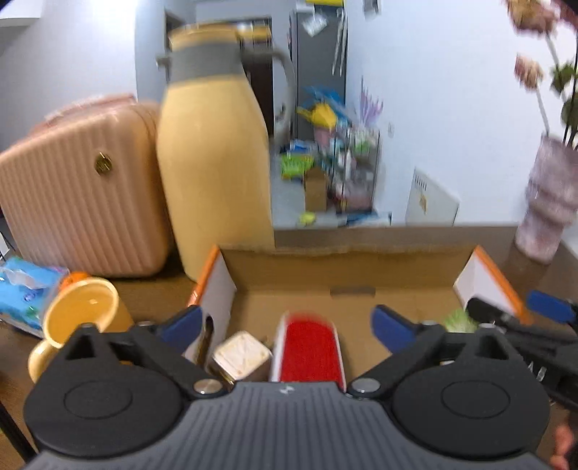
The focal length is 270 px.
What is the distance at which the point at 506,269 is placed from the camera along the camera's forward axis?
1.165ft

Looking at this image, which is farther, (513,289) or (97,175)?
(513,289)

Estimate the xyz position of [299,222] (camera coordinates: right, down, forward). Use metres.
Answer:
(0.087, -0.139, 2.031)

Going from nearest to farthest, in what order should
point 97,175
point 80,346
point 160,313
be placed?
1. point 80,346
2. point 97,175
3. point 160,313

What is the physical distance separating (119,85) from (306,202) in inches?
80.73

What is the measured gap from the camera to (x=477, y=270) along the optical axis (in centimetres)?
28.0

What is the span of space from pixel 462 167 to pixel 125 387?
119.4cm

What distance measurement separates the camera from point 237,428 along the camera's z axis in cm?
4.5

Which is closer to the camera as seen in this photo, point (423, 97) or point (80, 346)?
point (80, 346)

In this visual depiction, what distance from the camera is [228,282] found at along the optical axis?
31.1cm

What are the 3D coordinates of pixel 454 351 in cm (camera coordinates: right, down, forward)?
(6.1, 4.0, 7.9)

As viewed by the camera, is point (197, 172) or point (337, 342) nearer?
point (337, 342)

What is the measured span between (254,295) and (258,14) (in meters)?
4.583

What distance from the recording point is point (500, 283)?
23.5cm

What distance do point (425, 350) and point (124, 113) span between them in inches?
13.10

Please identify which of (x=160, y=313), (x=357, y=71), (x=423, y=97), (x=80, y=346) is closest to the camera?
(x=80, y=346)

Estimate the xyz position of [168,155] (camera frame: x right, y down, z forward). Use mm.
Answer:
(-131, -95, 267)

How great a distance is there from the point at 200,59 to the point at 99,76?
2.636 metres

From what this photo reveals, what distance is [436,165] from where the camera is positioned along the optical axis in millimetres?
1112

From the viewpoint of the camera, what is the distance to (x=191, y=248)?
12.91 inches

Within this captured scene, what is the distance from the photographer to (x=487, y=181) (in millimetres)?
766

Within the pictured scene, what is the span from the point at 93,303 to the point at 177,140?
20.4 cm

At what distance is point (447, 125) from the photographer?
0.968 metres
